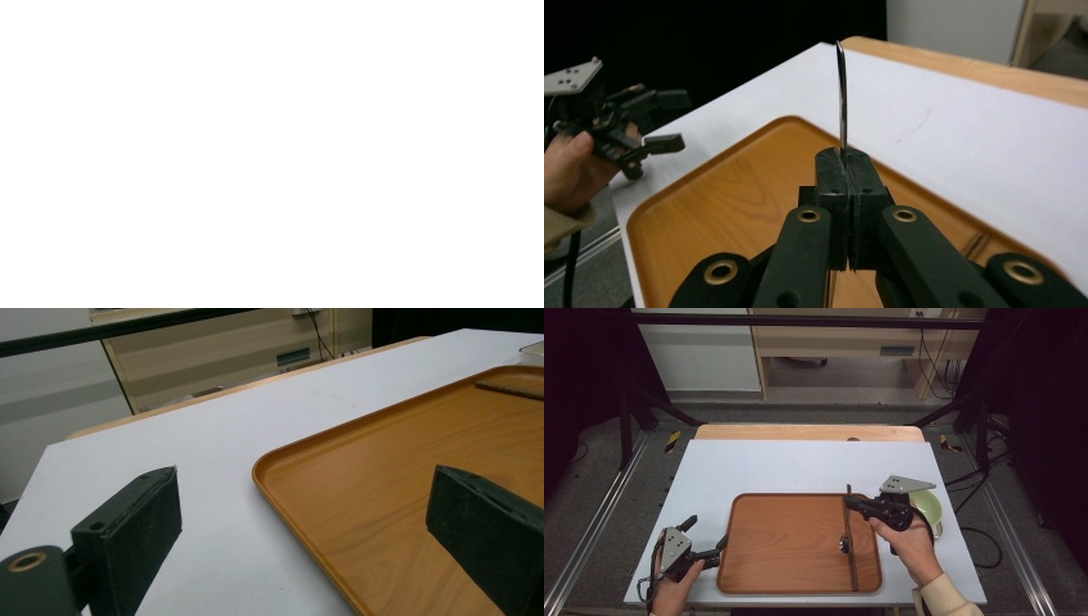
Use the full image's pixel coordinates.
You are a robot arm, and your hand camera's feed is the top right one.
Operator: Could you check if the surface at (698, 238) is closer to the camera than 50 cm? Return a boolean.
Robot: True
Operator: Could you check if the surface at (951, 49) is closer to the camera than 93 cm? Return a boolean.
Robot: False
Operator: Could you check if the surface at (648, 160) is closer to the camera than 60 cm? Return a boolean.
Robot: True
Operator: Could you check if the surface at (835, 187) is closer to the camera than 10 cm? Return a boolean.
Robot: True
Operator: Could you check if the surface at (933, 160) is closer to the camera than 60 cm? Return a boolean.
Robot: True
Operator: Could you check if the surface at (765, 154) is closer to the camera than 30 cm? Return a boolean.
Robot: False
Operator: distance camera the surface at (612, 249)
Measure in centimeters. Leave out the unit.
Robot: 121.4
